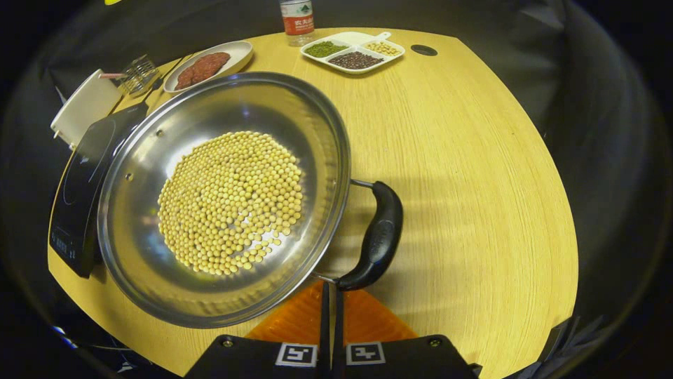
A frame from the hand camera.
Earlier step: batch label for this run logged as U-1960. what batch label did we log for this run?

U-1960

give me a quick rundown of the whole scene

A gripper with orange fingers is at the handle of a shiny metal pan, which is tilted over a wooden table and holds round yellow beans. A black cooktop sits to the left, with a white container, a glass and a plate of reddish food nearby. At the back are a clear bottle and a white divided tray of small foods, with dark fabric around the table.

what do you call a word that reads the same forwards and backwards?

It's called a palindrome.

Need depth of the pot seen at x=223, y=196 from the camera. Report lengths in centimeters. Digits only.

20.9

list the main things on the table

Metal pan, black cooktop, divided tray, plate, bottle, glass, white container

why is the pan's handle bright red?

It isn't, the handle is black

